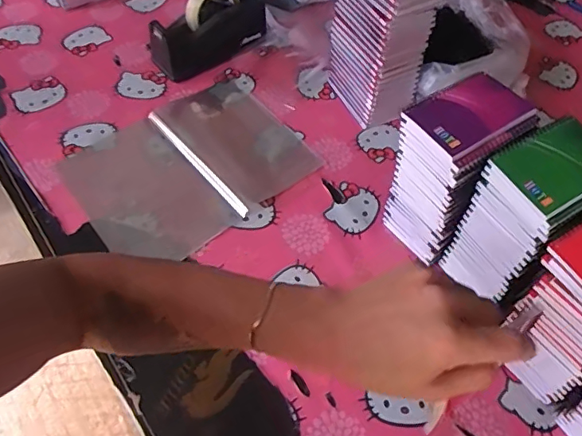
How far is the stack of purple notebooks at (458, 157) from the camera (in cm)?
63.7
